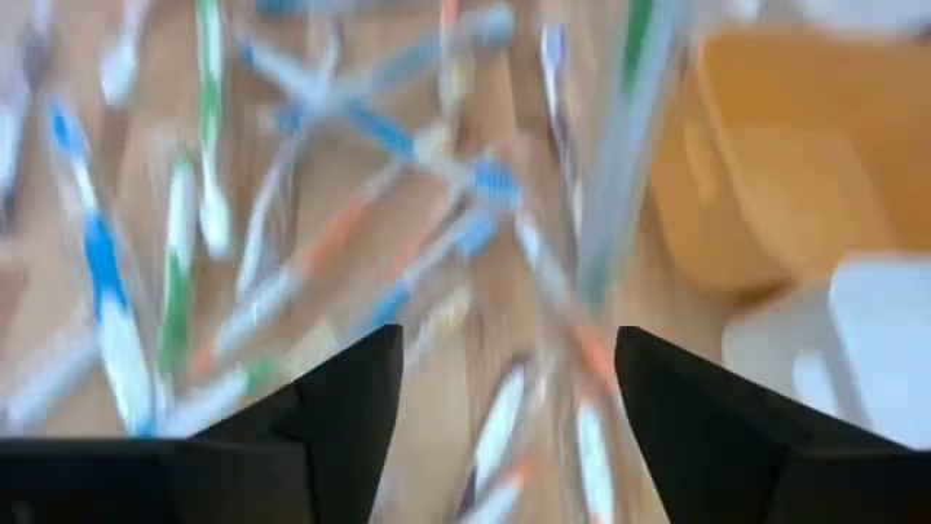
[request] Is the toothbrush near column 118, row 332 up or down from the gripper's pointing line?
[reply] down
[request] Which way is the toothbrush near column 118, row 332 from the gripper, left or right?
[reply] left
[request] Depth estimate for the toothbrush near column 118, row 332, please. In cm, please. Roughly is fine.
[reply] 20
